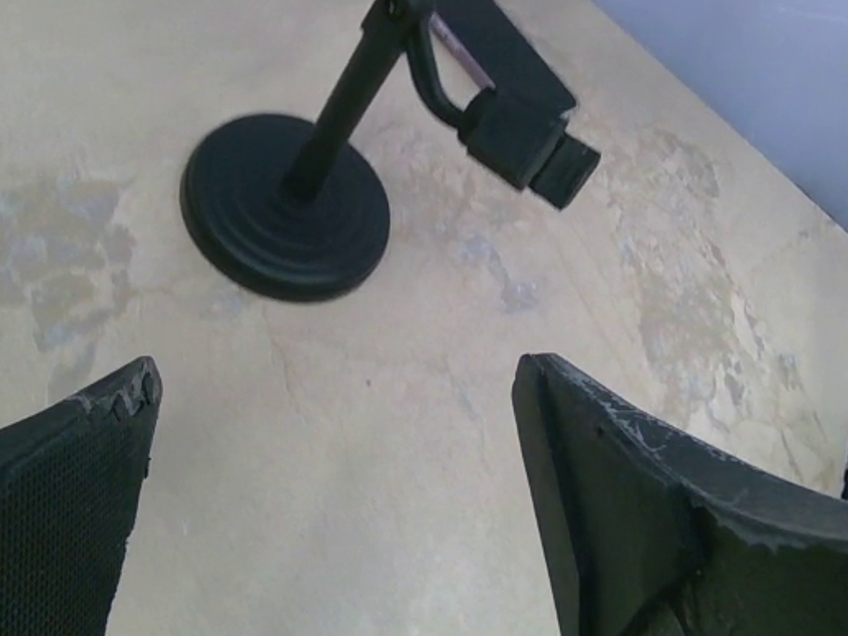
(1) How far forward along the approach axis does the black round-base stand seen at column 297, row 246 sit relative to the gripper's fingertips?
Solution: 15.7 cm
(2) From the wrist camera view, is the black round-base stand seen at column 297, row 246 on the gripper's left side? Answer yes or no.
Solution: yes
